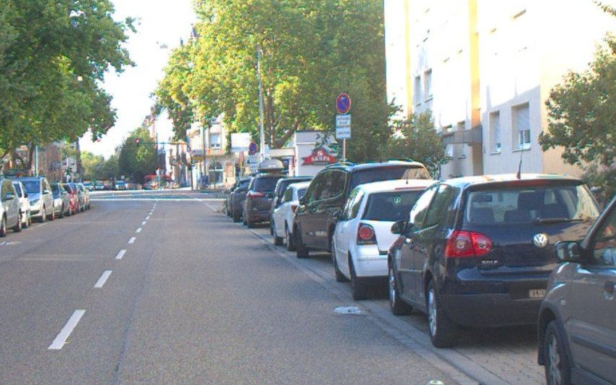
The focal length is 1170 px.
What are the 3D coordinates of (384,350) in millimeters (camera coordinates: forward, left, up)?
(10473, -667, -1330)

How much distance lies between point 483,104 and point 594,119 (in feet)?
46.2

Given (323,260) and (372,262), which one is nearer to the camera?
(372,262)

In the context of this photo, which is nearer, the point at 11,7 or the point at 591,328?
the point at 591,328

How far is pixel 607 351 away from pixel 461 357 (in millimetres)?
3040

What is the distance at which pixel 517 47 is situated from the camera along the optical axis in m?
38.5

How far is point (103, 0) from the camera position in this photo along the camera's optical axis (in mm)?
60042

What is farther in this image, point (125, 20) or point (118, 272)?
point (125, 20)

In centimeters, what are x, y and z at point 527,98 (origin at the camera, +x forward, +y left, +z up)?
(3637, -665, 273)

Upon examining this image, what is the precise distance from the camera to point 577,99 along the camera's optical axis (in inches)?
1156

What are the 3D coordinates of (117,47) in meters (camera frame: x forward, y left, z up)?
(61.76, 10.15, 7.38)

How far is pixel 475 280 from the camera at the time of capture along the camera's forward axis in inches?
408

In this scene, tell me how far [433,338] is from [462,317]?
721 mm

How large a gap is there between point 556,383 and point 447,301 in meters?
2.50

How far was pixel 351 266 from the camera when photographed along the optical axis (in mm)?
15771

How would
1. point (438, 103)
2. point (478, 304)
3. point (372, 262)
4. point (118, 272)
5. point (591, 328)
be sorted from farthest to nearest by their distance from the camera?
point (438, 103)
point (118, 272)
point (372, 262)
point (478, 304)
point (591, 328)

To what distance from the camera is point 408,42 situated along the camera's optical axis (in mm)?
63706

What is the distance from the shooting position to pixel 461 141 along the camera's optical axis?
45304mm

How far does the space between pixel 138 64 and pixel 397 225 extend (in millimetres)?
48370

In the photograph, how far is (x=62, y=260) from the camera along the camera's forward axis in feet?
69.1

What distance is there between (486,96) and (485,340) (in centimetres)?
3222

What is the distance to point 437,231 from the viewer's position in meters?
10.8

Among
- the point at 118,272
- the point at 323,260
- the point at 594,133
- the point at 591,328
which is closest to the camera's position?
the point at 591,328
